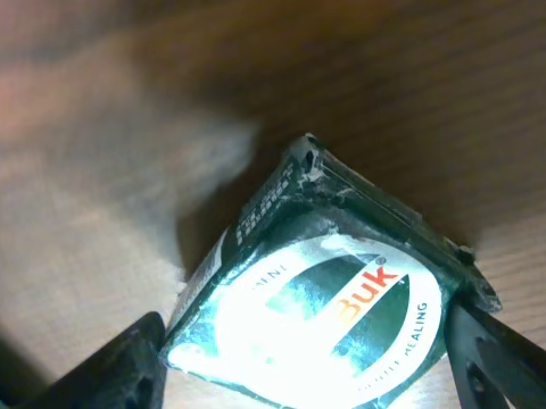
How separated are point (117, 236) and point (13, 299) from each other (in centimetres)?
4.7

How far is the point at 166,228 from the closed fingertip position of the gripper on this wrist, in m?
0.047

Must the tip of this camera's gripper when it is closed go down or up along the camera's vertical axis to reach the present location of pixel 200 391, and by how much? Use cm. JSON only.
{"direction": "down", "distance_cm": 3.5}

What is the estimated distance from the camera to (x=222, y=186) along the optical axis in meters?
0.099

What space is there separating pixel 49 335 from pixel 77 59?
0.312 ft

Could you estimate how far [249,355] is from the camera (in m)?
0.089

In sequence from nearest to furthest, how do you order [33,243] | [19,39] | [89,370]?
1. [89,370]
2. [19,39]
3. [33,243]

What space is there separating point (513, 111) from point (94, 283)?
12.6cm

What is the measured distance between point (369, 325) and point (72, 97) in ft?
0.292

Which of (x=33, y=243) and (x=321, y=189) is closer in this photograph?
(x=321, y=189)

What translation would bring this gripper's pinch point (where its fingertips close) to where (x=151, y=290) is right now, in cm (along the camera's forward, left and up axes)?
(2.3, 4.4, 0.8)

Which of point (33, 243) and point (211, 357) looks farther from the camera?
point (33, 243)

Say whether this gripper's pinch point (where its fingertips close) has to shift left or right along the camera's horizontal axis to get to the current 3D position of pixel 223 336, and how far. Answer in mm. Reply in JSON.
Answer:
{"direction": "left", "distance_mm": 18}

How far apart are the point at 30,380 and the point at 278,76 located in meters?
0.144

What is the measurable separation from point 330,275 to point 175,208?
0.048m

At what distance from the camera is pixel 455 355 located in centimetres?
8.8

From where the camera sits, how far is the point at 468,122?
0.279 ft

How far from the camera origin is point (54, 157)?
0.327 ft

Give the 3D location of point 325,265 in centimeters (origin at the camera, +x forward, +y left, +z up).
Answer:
(7.7, -1.1, -1.3)

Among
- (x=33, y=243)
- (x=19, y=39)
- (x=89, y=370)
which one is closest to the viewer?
(x=89, y=370)

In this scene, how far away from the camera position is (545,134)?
84mm

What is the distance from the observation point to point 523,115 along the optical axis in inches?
3.26

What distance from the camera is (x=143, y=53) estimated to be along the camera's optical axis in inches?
3.36

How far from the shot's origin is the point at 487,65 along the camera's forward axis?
7.9cm

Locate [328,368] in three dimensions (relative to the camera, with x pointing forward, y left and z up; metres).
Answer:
(0.090, -0.014, -0.040)

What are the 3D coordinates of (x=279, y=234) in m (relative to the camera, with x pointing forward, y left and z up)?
(0.075, -0.001, -0.006)
